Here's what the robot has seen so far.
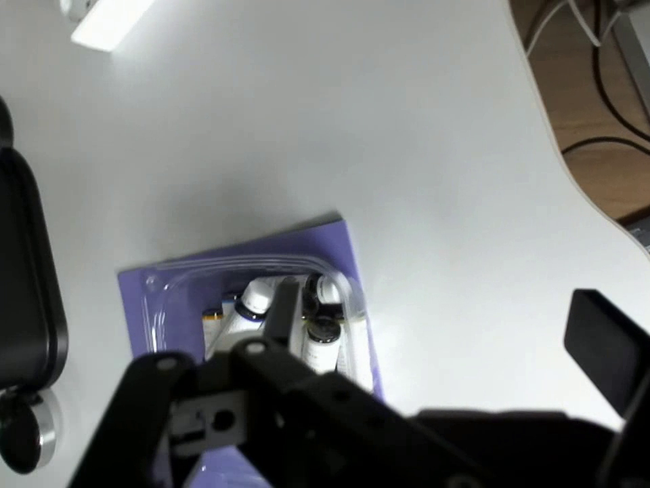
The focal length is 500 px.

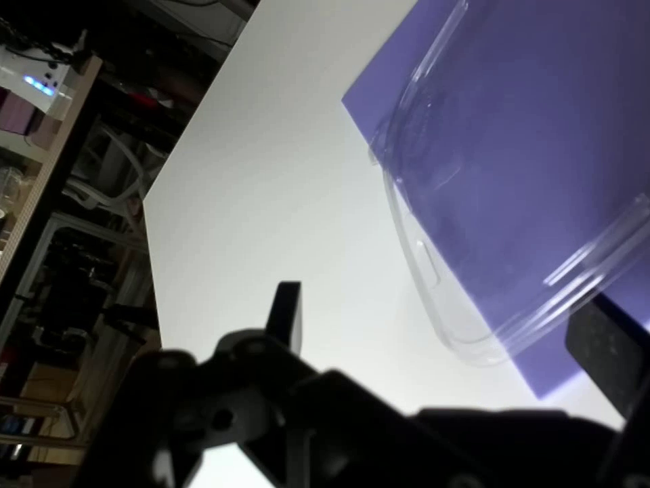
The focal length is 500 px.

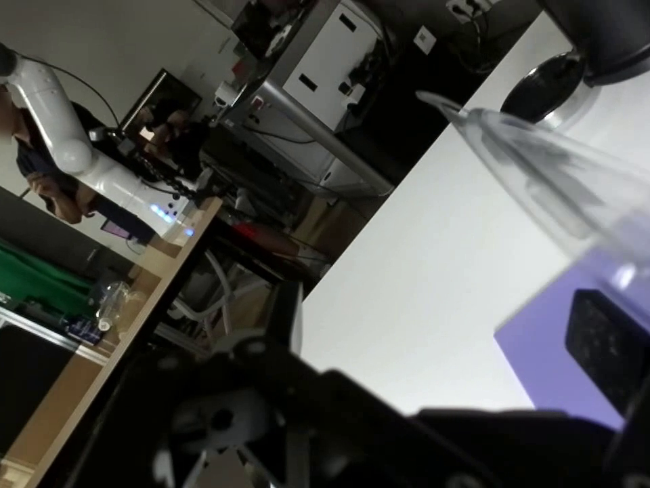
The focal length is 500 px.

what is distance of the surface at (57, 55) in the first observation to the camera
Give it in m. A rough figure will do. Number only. 0.52
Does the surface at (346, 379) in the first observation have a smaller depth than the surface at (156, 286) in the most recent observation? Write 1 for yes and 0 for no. 1
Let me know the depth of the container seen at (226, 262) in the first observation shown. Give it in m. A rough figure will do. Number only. 0.42
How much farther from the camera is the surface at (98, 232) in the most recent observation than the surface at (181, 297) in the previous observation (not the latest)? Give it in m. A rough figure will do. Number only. 3.73
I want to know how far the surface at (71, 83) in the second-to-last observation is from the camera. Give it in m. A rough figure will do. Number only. 1.50
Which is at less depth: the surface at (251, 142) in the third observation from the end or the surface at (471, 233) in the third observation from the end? surface at (471, 233) in the third observation from the end
